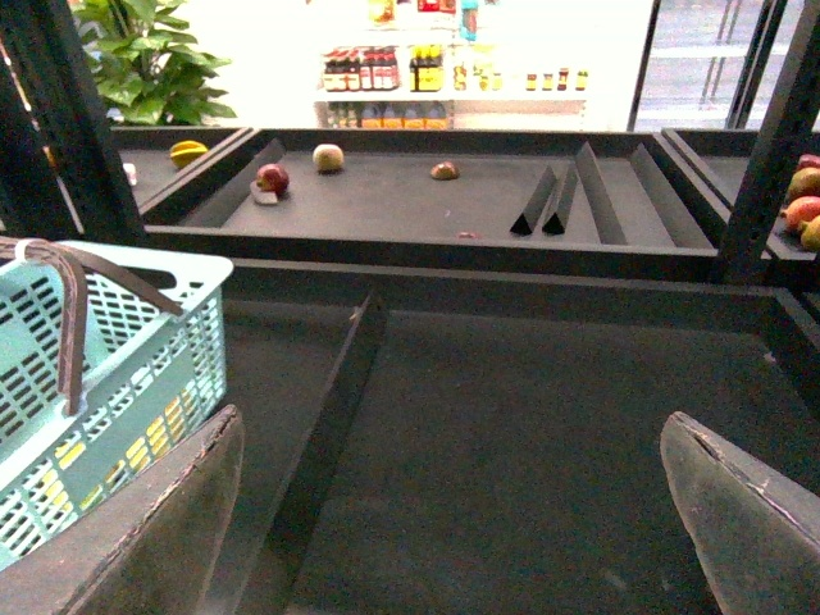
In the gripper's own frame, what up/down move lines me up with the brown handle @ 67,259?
down: 3.5 inches
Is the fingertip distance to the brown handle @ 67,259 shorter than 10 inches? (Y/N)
N
